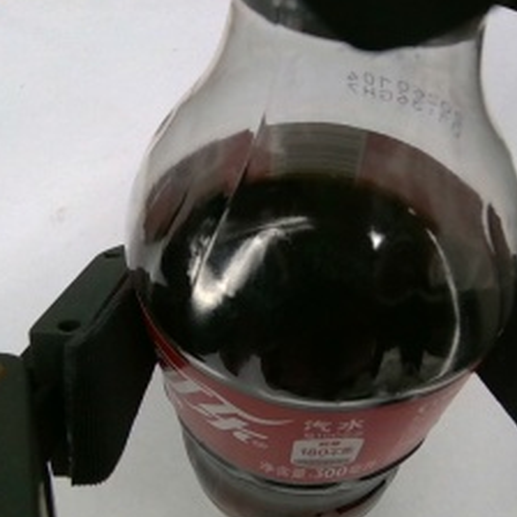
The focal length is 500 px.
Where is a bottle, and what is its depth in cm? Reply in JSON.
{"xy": [326, 248], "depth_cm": 6.6}
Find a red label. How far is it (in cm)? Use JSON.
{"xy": [296, 446], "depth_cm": 8.0}
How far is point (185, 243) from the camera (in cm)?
7.2
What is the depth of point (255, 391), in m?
0.071
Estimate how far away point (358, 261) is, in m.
0.066
